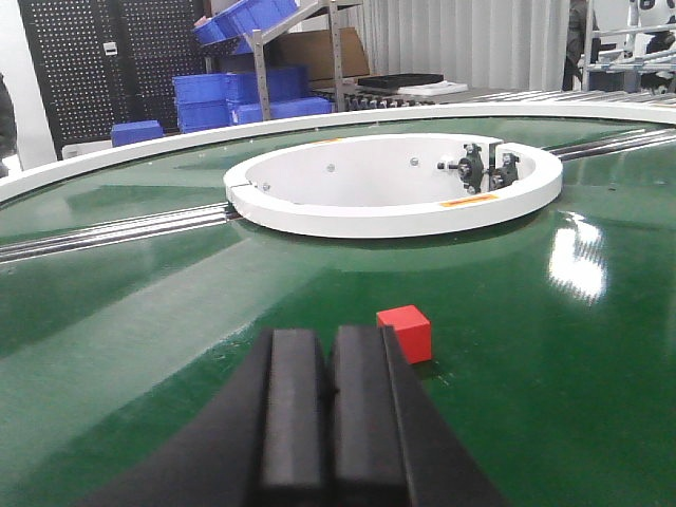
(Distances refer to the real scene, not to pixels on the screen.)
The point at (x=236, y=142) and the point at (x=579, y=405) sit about 1439 mm from each other.
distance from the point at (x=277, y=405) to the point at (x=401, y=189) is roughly 1198 mm
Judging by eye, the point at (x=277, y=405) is 93 mm from the camera.
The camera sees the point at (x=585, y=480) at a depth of 306 mm.
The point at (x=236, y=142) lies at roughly 1667 mm from the camera.
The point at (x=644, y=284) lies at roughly 522 mm from the camera.
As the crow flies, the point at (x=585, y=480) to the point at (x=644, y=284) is 287 mm.
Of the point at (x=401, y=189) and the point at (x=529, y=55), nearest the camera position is the point at (x=401, y=189).
